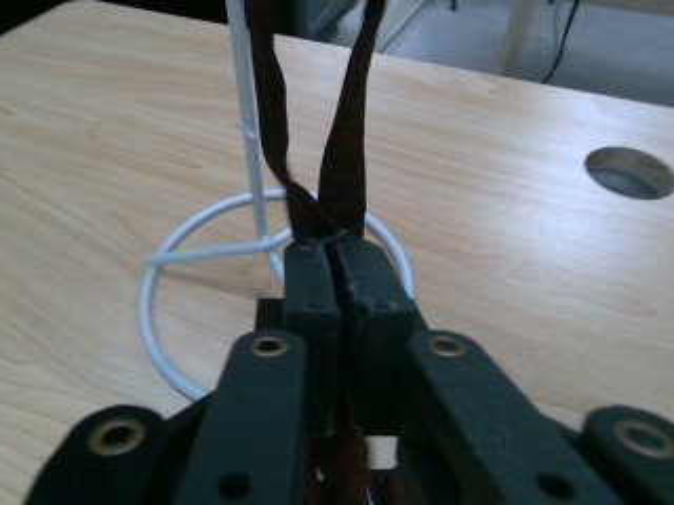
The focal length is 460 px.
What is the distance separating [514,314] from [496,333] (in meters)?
0.01

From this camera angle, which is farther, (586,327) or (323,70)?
(323,70)

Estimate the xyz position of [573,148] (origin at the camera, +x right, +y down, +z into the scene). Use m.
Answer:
(0.151, -0.067, 0.307)

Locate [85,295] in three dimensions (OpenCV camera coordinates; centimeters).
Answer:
(-13.0, 2.2, 22.5)

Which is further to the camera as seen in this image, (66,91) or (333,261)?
(66,91)

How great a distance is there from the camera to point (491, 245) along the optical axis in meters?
0.25

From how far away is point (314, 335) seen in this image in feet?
0.26

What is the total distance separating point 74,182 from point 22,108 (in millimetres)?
120

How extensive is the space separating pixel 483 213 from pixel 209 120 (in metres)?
0.20

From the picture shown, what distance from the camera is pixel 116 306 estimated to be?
0.22 metres

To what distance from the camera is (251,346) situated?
72 millimetres

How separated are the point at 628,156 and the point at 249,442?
1.064 ft

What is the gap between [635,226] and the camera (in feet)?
0.86

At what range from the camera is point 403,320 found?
0.08 metres

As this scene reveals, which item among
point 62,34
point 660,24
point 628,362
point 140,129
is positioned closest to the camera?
point 628,362

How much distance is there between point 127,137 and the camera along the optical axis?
1.025ft

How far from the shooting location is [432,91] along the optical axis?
34.9 centimetres

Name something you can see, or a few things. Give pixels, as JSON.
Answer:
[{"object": "dark bow tie strap", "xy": [340, 135]}]
